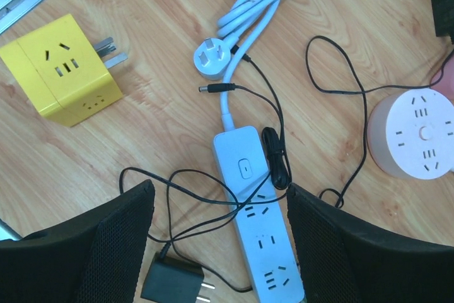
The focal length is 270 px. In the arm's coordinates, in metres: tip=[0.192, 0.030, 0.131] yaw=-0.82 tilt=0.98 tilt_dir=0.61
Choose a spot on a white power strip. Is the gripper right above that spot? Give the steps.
White power strip: pixel (238, 151)
Spot straight below the gripper: (194, 183)
Offset right in the picture ≈ 0.036 m
Offset up in the picture ≈ 0.030 m
Picture right, in the arm's axes = (cos(yaw), sin(yaw)) = (cos(-0.82), sin(-0.82)) = (0.682, -0.731)
Picture up, in the arm's axes = (-sin(yaw), cos(yaw)) = (0.731, 0.682)
Move = offset right × picture right + offset up × picture up = 0.036 × (0.682, -0.731) + 0.030 × (0.731, 0.682) = (0.046, -0.006) m
New position = tip + move = (0.192, 0.030) + (0.046, -0.006) = (0.238, 0.024) m
Distance to move = √(0.046² + (-0.006)²) = 0.046 m
Lined up (within 0.02 m)? 0.046 ≥ 0.02, so no
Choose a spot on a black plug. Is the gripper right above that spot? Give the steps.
Black plug: pixel (173, 284)
Spot straight below the gripper: (194, 183)
Offset right in the picture ≈ -0.020 m
Offset up in the picture ≈ -0.088 m
Picture right, in the arm's axes = (cos(yaw), sin(yaw)) = (cos(-0.82), sin(-0.82)) = (0.682, -0.731)
Picture up, in the arm's axes = (-sin(yaw), cos(yaw)) = (0.731, 0.682)
Move = offset right × picture right + offset up × picture up = -0.020 × (0.682, -0.731) + (-0.088) × (0.731, 0.682) = (-0.078, -0.045) m
New position = tip + move = (0.192, 0.030) + (-0.078, -0.045) = (0.114, -0.015) m
Distance to move = √((-0.078)² + (-0.045)²) = 0.090 m
Lined up (within 0.02 m)? 0.090 ≥ 0.02, so no
